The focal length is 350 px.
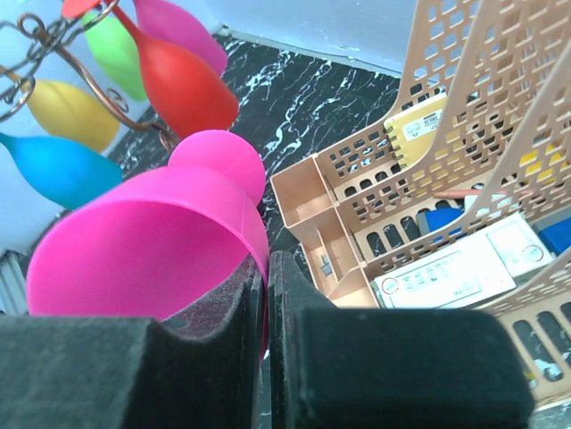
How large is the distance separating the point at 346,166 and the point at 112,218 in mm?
372

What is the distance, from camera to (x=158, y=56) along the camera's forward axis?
338 millimetres

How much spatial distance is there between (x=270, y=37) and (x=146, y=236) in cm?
71.1

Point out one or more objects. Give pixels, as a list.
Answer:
- glass (152, 240)

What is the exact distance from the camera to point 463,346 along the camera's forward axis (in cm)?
3.2

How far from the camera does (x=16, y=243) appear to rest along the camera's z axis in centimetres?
78.9

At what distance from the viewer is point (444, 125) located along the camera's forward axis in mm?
342

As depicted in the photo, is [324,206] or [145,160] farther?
[145,160]

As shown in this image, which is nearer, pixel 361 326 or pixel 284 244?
pixel 361 326

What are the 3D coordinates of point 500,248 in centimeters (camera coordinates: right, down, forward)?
(20.8, 3.0, 33.8)

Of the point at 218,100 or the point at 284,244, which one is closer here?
the point at 218,100

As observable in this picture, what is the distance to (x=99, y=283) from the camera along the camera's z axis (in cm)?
14.9

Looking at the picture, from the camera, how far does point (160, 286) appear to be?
17.3 centimetres

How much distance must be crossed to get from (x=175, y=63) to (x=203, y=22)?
62.6 cm

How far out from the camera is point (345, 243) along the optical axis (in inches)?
17.97

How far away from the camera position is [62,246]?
0.422ft

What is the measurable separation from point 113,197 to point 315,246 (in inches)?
14.53

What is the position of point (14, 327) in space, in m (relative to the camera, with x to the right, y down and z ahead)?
(-0.025, 0.010, 0.032)
